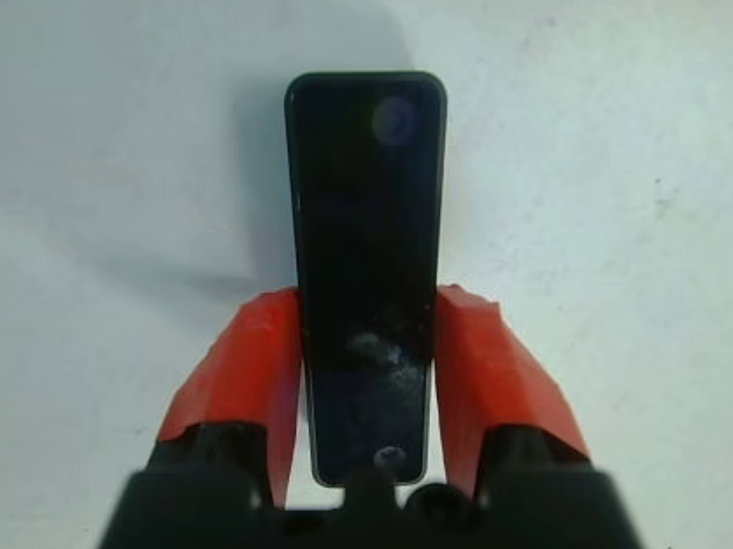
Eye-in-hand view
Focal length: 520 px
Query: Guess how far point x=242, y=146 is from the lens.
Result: 10.5 centimeters
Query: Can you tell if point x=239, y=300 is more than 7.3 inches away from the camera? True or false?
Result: false
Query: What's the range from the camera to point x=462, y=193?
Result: 11.4 centimeters
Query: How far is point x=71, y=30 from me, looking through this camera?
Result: 9.5 centimeters
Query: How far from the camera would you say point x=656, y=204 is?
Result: 12.0 centimeters
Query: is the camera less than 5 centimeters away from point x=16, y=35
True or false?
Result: false
